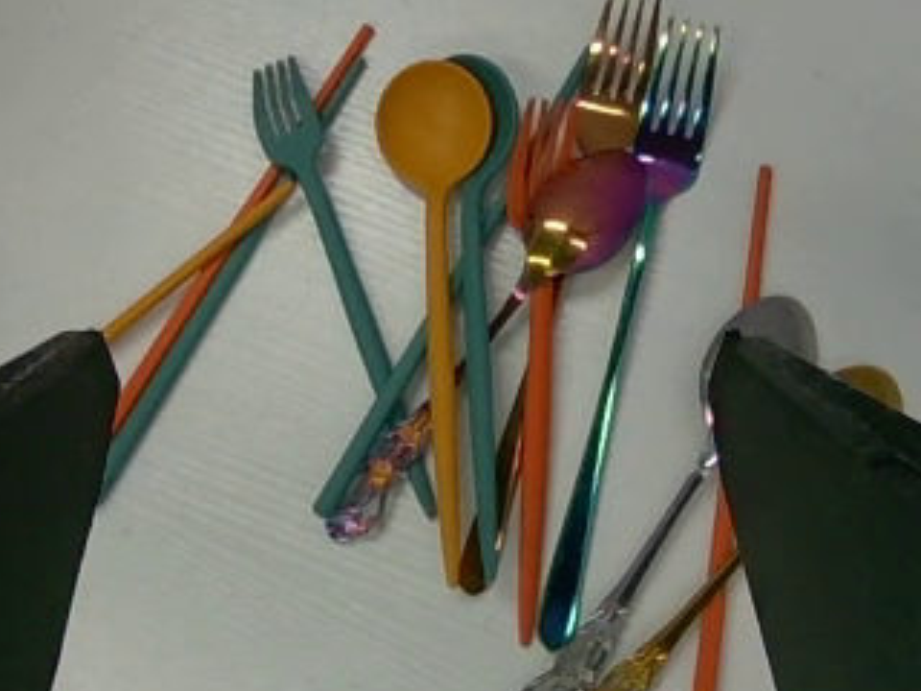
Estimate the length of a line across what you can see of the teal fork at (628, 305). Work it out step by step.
True span ≈ 21.5 cm
Opposite edges: (544, 643), (698, 26)
Span in pixels = √((698 - 544)² + (643 - 26)²) = 636 px
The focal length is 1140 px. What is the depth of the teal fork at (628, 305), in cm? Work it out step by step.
Depth = focal length × true span / span in pixels = 1140 × 21.5 / 636 = 38.5 cm
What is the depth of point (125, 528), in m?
0.393
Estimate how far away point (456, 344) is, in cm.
38.6
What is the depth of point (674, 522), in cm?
35.7
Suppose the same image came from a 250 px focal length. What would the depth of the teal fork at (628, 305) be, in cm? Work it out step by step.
Depth = focal length × true span / span in pixels = 250 × 21.5 / 636 = 8.5 cm
